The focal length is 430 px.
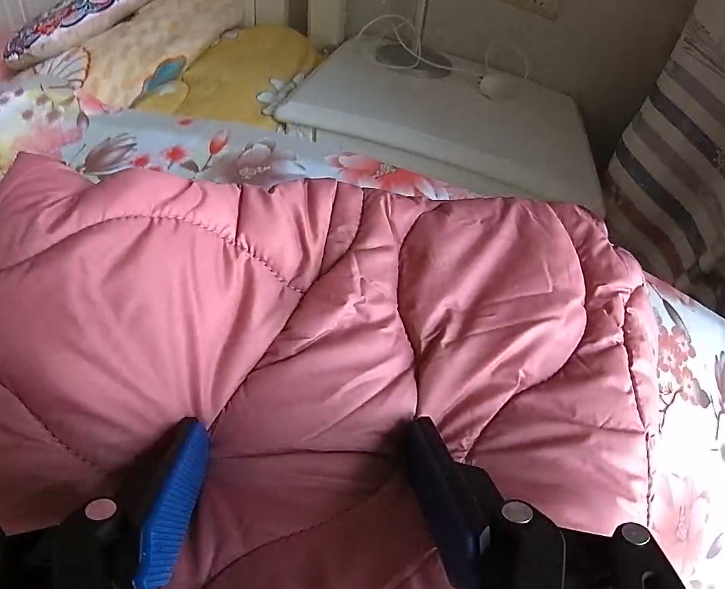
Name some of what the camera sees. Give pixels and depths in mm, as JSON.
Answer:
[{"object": "pink coat", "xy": [272, 296], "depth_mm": 150}, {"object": "nightstand", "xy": [439, 124], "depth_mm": 632}]

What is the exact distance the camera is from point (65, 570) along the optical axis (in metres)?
0.05

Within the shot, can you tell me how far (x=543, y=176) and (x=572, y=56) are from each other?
1.322ft

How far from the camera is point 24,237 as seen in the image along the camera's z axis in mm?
112

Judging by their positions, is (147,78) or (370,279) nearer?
(370,279)

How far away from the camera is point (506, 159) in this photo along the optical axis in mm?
603

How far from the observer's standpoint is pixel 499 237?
17.1 cm

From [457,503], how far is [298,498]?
0.181 feet

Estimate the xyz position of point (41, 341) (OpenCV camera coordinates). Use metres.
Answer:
(-0.097, 0.013, 0.103)

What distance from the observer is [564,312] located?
15.5 cm

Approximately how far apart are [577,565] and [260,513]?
9.1 centimetres

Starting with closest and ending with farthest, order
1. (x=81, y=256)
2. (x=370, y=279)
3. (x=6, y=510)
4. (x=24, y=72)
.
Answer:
1. (x=6, y=510)
2. (x=81, y=256)
3. (x=370, y=279)
4. (x=24, y=72)

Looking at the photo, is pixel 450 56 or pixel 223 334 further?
pixel 450 56

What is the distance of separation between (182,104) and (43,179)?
25.53 inches

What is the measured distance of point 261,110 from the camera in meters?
0.65

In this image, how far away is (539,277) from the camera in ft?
0.53

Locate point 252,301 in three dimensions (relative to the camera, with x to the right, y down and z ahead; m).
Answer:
(-0.038, 0.002, 0.146)

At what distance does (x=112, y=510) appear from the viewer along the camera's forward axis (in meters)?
0.07
